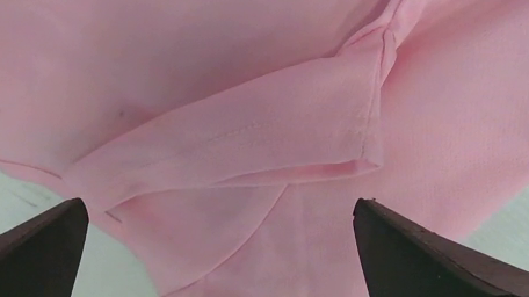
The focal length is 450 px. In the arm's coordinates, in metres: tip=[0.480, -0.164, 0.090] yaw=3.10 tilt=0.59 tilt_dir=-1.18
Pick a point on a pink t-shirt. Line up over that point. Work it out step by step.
Pink t-shirt: pixel (224, 57)
Spot straight below the gripper: (242, 159)
Offset right in the picture: about -0.012 m
Offset up in the picture: about 0.043 m
Picture right, in the arm's axes = (cos(yaw), sin(yaw)) = (cos(3.10), sin(3.10)) = (-0.999, 0.042)
Picture up, in the arm's axes = (-sin(yaw), cos(yaw)) = (-0.042, -0.999)
Move = offset right * picture right + offset up * picture up = -0.012 * (-0.999, 0.042) + 0.043 * (-0.042, -0.999) = (0.010, -0.043) m
New position = tip + move = (0.480, -0.164) + (0.010, -0.043) = (0.490, -0.207) m
Length of the move = sqrt(0.010^2 + (-0.043)^2) = 0.044 m
Already lined up (within 0.02 m)? 0.044 >= 0.02, so no
